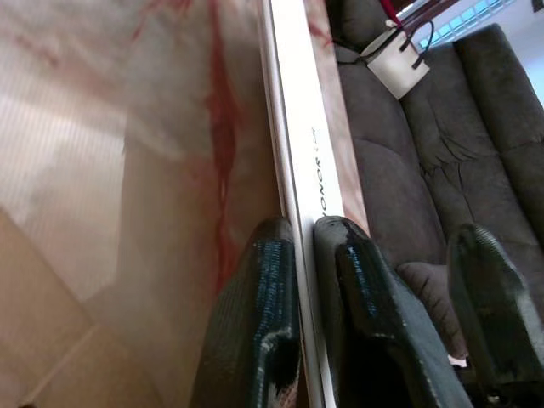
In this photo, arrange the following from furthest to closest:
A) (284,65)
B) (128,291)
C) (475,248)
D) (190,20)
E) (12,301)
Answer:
(190,20) > (475,248) > (284,65) > (128,291) > (12,301)

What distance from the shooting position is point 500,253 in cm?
15.0

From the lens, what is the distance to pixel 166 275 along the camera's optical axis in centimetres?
11.6

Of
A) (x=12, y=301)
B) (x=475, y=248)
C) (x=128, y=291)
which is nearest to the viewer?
(x=12, y=301)

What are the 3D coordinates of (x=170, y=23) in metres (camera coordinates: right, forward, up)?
(-0.052, 0.171, 0.090)

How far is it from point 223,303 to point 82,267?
0.056 m

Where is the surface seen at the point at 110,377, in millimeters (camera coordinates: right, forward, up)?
(-45, 92, -47)

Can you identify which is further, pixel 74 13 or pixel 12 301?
pixel 74 13

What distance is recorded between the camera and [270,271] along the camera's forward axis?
0.219 feet

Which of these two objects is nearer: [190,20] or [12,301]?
[12,301]

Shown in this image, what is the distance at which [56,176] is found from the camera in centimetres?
10.3

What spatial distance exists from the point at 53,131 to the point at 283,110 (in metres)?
0.074

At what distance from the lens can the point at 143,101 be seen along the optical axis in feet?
0.457

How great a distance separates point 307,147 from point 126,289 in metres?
0.073

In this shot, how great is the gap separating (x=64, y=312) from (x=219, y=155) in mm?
92

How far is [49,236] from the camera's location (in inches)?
3.74

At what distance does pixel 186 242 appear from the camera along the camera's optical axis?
12.8cm

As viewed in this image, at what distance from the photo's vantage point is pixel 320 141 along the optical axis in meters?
0.126

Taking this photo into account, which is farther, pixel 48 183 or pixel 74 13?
pixel 74 13

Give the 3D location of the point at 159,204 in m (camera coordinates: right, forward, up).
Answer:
(-0.042, 0.125, 0.000)

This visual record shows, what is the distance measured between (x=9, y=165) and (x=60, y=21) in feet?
0.212

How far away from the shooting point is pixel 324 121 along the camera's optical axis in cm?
13.5
